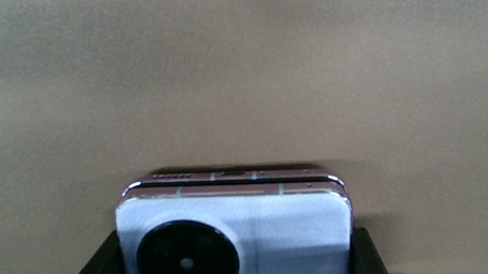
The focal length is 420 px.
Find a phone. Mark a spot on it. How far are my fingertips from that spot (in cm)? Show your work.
Where the fingertips would meet: at (240, 240), depth ≈ 16.4 cm
Phone: at (233, 258), depth ≈ 12.8 cm
Forward = object depth - fingertip depth = 12.8 - 16.4 = -3.6 cm
Right of the fingertips ≈ 0.0 cm
Down from the fingertips ≈ -0.7 cm
Total distance = √(forward² + right² + down²) = √((-3.6)² + 0.0² + (-0.7)²) = 3.7 cm
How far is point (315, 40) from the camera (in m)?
0.131
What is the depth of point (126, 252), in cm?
13.0
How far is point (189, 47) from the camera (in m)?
0.132
